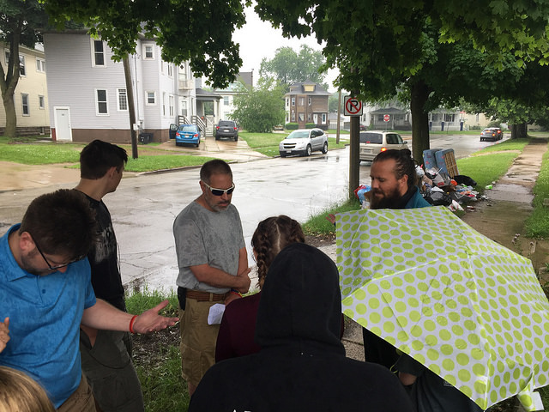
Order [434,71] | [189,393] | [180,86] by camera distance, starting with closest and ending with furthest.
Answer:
[189,393]
[434,71]
[180,86]

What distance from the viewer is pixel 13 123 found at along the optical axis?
31.6m

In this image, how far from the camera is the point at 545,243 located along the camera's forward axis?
26.6ft

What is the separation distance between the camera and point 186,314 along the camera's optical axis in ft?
10.6

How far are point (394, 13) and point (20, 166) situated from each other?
65.2 ft

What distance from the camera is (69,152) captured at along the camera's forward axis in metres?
24.3

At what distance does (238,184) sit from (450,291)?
49.9ft

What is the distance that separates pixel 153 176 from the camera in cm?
1928

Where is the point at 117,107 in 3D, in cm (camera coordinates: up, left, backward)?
(730, 1170, -3222)

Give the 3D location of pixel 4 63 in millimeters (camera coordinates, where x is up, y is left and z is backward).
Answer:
(11436, 21732, -34906)

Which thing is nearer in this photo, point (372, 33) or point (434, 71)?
point (372, 33)

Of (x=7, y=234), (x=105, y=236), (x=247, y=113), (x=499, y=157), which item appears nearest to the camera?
(x=7, y=234)

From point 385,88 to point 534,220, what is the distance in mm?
4462

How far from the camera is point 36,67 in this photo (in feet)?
129

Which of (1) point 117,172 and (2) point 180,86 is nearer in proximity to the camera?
(1) point 117,172

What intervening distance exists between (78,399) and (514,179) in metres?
19.1

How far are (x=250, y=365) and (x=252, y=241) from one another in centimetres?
105

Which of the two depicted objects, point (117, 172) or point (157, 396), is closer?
point (117, 172)

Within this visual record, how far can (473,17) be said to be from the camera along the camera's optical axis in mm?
3531

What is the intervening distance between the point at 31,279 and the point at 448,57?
1090cm

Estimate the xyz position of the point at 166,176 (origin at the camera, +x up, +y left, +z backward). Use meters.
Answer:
(1.32, 4.82, -19.39)

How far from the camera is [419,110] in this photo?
1320 cm

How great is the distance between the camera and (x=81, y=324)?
258 centimetres
